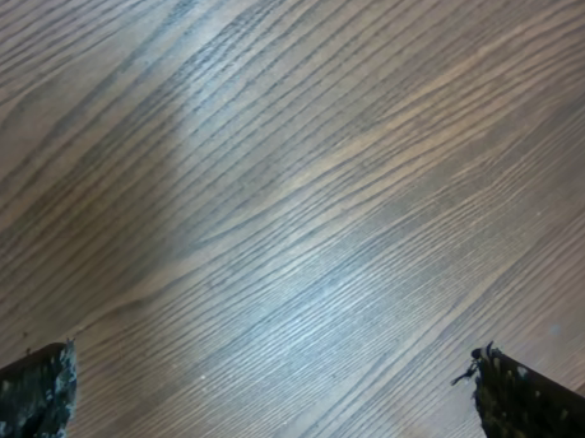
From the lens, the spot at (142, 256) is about 253 millimetres away.
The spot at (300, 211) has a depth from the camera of 276 millimetres.
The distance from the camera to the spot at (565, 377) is 404 millimetres.
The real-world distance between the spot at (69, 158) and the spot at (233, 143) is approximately 93 millimetres.
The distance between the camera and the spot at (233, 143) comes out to 251 millimetres.
